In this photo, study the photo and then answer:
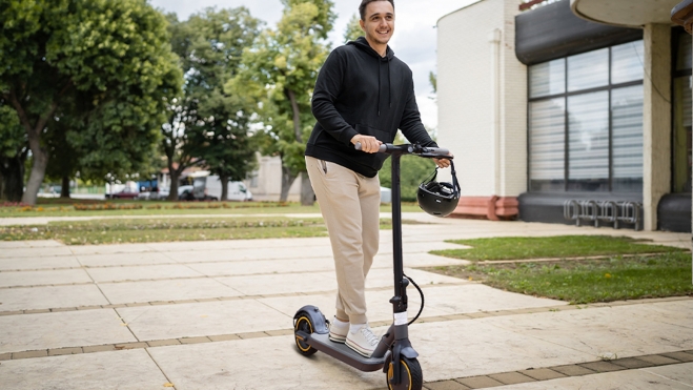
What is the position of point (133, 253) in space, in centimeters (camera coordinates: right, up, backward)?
(-317, -87, -1044)

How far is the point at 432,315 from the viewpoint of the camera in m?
5.42

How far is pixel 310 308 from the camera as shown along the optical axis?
434 cm

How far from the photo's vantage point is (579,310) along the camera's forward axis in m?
5.58

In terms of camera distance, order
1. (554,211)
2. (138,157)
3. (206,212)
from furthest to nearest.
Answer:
(138,157) > (206,212) > (554,211)

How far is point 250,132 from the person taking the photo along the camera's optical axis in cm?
5169

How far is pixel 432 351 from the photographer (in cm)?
423

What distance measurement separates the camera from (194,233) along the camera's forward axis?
14445mm

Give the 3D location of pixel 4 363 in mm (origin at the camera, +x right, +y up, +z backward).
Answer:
(-1929, -950, -3971)

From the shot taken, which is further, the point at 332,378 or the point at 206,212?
the point at 206,212

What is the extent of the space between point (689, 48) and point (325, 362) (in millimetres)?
13088

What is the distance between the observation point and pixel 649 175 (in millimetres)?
14664

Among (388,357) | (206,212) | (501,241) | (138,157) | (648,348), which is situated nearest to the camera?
(388,357)

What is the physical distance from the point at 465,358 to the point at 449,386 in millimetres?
544

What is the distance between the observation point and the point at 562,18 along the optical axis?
1711 cm

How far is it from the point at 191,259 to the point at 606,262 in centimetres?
555

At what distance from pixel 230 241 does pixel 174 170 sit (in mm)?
41553

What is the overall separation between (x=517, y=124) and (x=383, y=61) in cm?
1569

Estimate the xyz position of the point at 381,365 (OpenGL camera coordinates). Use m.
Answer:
(0.17, -0.86, -3.54)

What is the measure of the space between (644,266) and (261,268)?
4636 millimetres

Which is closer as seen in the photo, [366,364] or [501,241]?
[366,364]

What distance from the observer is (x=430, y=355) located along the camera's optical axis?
13.5 feet

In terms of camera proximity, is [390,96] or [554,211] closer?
[390,96]
